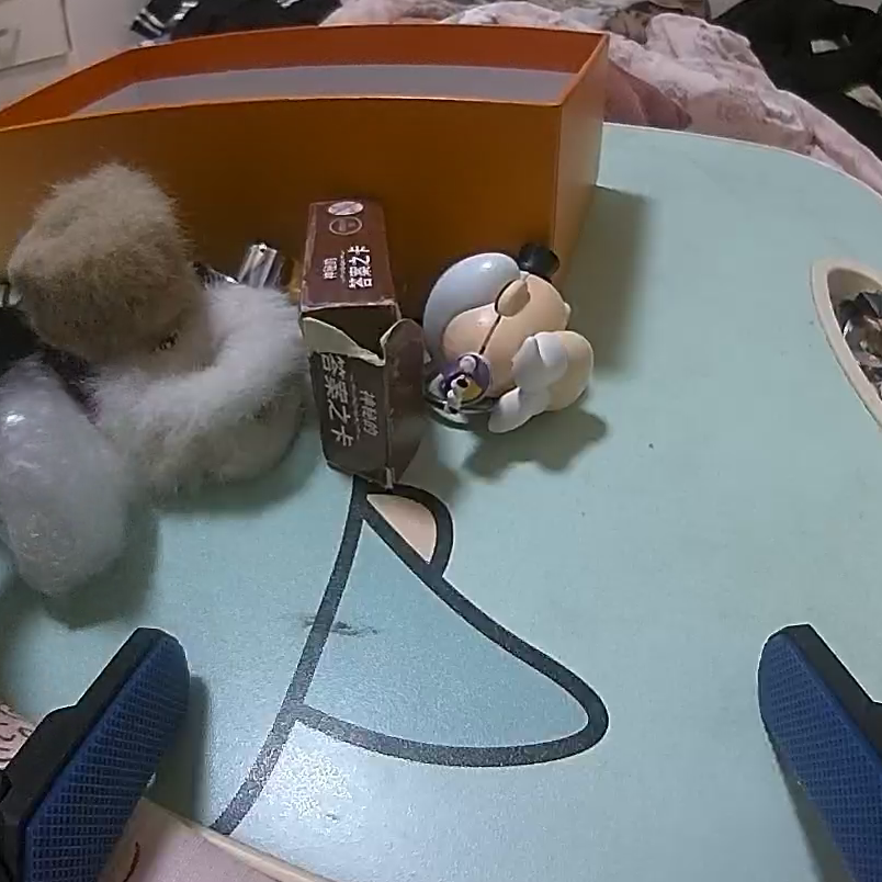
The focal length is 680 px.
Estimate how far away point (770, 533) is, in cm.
16.1
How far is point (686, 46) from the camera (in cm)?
96.7
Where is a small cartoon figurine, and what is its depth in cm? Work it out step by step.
Location: (500, 341)
Edges: (465, 259), (529, 419)
Size in pixels = √((529 - 465)² + (419 - 259)²) = 172 px
Actual size ≈ 4.6 cm
Distance from the camera = focal length × actual size / size in pixels = 680 × 4.6 / 172 = 18.2 cm
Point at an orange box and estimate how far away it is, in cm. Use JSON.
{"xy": [470, 133], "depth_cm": 17.9}
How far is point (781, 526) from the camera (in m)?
0.16
